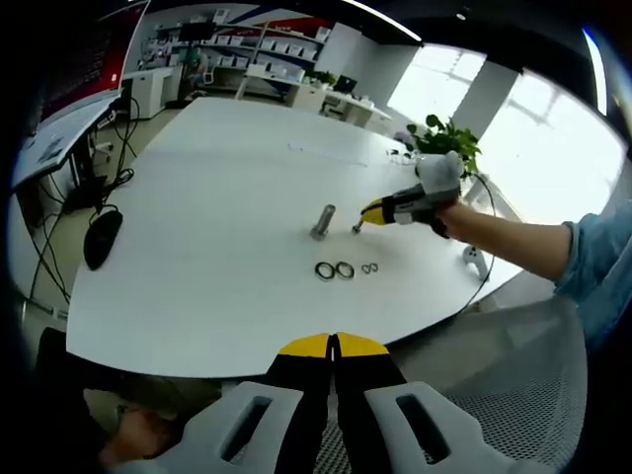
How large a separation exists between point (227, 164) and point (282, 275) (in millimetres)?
321

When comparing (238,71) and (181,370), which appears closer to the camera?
(181,370)

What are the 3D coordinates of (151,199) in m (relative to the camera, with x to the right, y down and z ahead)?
(-0.334, -0.077, 0.282)

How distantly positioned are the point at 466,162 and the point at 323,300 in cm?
101.7

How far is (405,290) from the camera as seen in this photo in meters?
0.372

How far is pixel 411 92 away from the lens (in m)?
3.203

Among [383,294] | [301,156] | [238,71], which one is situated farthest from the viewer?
[238,71]

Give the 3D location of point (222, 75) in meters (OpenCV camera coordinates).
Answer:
(-2.657, -4.126, 3.477)

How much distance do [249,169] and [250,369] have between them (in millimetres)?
420

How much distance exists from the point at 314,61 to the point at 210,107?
512.0cm

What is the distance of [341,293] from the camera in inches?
12.51

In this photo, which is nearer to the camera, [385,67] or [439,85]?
[439,85]

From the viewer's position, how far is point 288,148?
1.969 feet

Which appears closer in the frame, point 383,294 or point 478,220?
point 478,220

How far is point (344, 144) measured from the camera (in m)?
0.820

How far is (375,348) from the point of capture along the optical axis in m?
0.090

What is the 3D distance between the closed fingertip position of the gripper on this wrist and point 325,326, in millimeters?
161

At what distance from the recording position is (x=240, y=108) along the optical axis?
76.4cm

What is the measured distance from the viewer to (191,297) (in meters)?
0.221

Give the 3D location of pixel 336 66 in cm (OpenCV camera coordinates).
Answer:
(18.7, -453.1, 404.9)

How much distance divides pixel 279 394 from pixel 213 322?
0.680ft

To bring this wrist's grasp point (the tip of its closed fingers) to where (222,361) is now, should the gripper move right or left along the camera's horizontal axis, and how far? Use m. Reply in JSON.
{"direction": "left", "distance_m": 0.119}

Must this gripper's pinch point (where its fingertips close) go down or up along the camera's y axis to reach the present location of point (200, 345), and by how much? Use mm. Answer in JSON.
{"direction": "down", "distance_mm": 72}

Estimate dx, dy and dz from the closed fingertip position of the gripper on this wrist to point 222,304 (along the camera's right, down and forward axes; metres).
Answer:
(-0.134, 0.031, 0.111)

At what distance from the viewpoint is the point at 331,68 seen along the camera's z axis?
13.388 ft

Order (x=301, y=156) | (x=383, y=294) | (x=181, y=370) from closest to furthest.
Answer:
(x=181, y=370), (x=383, y=294), (x=301, y=156)

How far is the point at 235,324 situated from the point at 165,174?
0.365m
